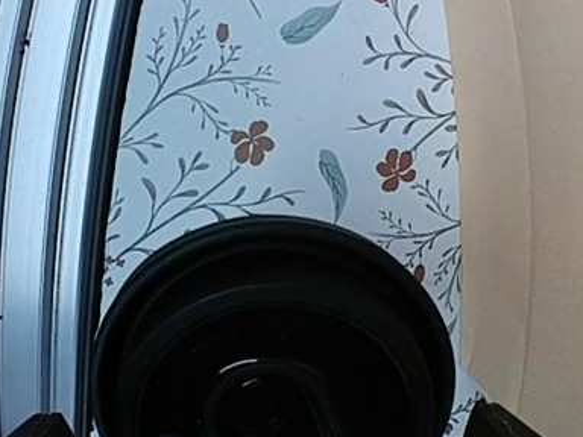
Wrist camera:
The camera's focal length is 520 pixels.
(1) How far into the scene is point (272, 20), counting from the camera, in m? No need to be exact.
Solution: Around 0.21 m
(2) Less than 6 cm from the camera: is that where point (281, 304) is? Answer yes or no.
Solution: No
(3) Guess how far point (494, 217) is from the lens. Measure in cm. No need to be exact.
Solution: Around 19 cm
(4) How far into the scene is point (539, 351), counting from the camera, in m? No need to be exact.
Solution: Around 0.16 m
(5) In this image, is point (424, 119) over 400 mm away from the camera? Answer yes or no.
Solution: No
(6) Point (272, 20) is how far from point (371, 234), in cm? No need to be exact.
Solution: Around 10 cm
